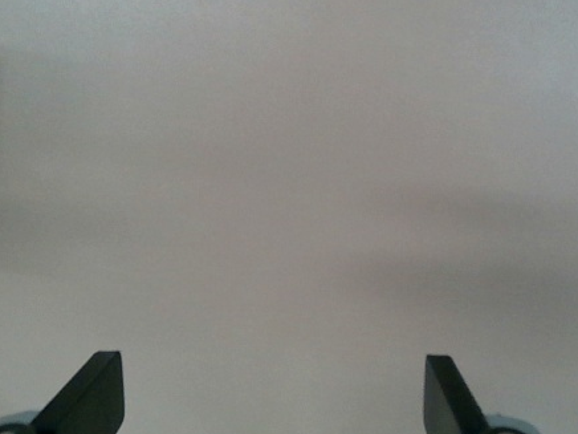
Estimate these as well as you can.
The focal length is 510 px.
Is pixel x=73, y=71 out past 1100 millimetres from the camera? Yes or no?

No

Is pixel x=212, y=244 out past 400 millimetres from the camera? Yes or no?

Yes

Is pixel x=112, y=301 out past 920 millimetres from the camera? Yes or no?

No

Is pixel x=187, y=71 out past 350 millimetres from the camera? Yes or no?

Yes

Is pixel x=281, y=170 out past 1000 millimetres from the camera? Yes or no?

No

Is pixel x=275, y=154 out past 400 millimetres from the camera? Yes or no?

Yes

